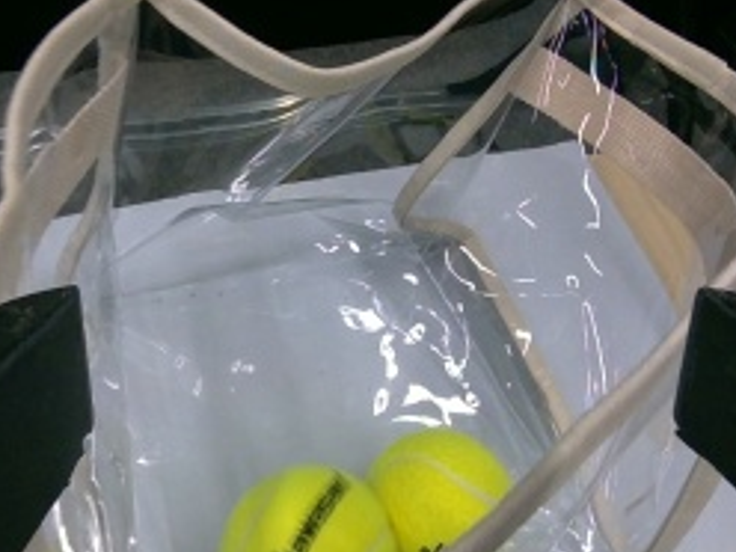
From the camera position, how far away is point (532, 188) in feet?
1.44

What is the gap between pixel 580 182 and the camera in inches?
17.60

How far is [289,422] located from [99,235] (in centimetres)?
13.2

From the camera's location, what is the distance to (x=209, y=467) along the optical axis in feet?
1.01

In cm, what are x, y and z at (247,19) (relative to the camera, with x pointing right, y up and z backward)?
(-21.3, 45.3, -112.3)

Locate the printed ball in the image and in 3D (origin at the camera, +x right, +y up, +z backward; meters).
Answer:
[310,547], at (-0.020, -0.094, -0.222)

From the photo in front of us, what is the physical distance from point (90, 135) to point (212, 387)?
0.16 m

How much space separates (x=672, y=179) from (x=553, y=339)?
11.9 cm

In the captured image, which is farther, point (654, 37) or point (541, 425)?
point (541, 425)

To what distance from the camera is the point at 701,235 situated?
0.911 ft

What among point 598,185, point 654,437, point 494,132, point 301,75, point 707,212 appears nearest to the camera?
point 301,75

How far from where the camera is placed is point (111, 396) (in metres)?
0.32

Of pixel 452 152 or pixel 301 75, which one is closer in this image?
pixel 301 75

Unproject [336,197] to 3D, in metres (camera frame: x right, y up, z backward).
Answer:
(-0.020, 0.048, -0.397)

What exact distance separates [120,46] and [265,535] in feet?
0.57

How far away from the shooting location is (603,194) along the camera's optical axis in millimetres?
445

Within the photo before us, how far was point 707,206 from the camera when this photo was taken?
277 millimetres

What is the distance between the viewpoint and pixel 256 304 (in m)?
0.36
